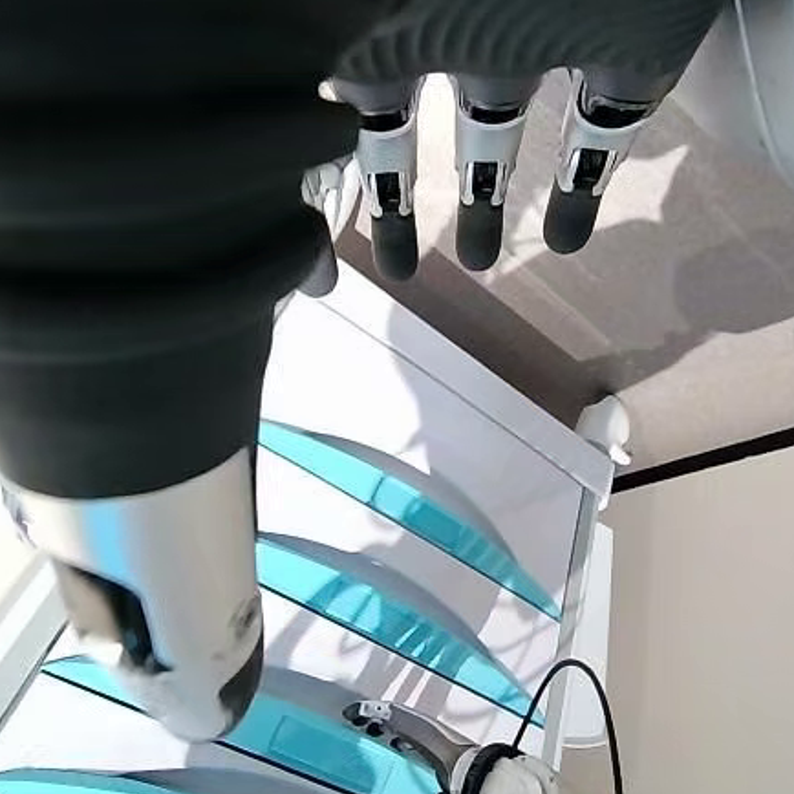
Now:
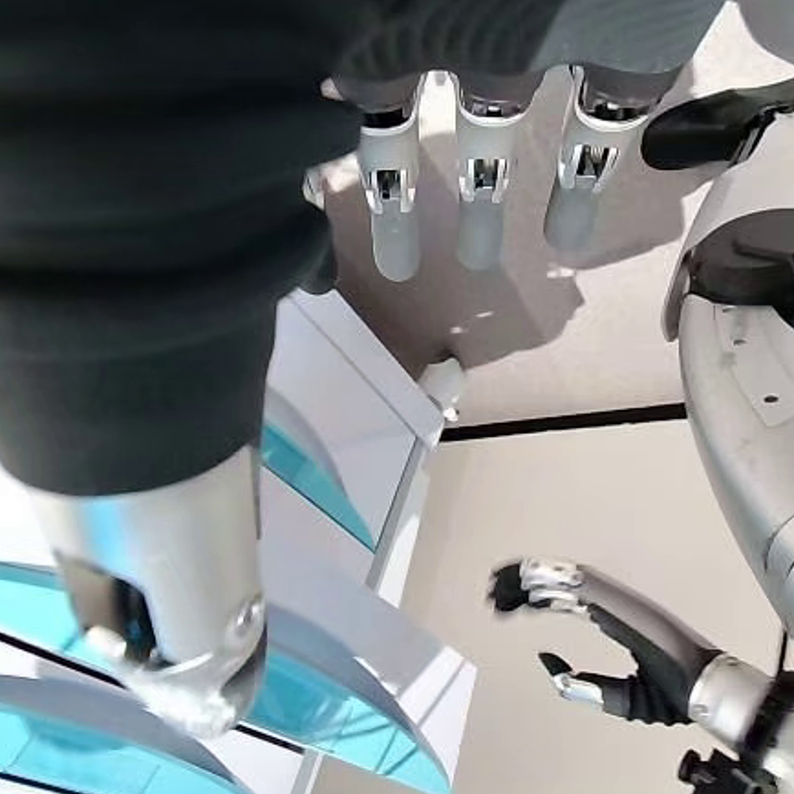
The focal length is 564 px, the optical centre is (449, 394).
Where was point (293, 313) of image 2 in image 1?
[428, 384]
